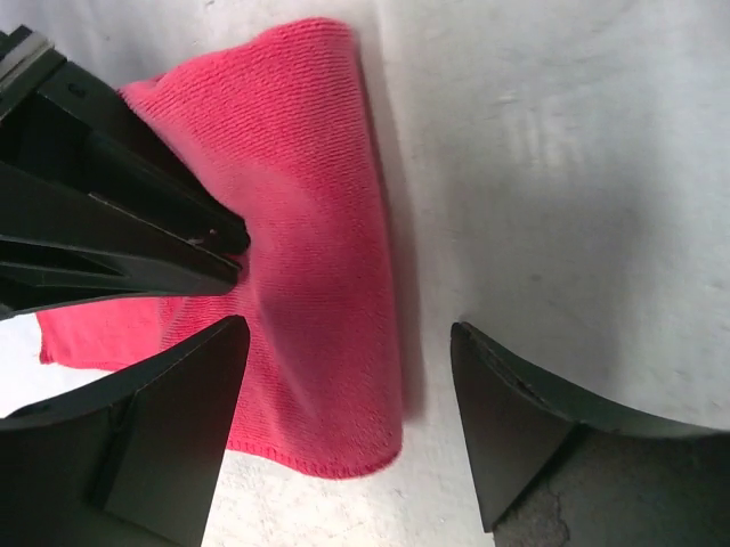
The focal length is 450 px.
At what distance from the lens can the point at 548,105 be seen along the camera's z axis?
119 millimetres

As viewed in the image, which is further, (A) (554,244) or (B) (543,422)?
(A) (554,244)

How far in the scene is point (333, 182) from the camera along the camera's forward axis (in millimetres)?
139

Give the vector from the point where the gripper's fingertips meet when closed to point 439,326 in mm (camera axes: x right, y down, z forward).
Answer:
(32, -1, 7)

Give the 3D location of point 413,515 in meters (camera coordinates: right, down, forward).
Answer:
(0.022, 0.101, 0.189)

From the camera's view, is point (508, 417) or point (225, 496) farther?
point (225, 496)

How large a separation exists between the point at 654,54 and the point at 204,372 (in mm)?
133

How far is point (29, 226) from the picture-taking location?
0.118 meters

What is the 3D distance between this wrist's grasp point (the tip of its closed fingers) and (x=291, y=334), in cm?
2.1

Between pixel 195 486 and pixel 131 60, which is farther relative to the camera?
pixel 131 60

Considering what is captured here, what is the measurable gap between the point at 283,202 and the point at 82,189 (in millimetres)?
73

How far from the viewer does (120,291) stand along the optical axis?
0.162 meters

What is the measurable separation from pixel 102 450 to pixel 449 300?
0.109 metres

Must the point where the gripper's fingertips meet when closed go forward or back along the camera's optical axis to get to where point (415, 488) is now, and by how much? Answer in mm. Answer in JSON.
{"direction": "forward", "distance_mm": 34}

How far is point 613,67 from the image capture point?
0.109m

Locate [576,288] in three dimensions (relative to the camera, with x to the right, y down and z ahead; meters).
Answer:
(0.062, 0.003, 0.129)

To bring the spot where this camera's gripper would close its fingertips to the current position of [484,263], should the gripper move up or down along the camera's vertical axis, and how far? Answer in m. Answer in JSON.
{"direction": "up", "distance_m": 0.022}

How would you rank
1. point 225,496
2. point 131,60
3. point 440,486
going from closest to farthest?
1. point 440,486
2. point 131,60
3. point 225,496

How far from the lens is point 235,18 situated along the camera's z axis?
0.163m

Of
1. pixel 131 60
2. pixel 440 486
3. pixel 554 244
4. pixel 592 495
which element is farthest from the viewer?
pixel 131 60

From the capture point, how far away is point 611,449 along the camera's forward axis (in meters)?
0.054

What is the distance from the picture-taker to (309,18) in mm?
129

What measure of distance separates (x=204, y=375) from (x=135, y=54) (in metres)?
0.161

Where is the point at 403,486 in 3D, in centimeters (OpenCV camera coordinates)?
(1.7, 8.7, 18.8)

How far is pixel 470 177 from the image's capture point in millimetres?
136

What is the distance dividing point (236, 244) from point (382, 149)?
0.066m
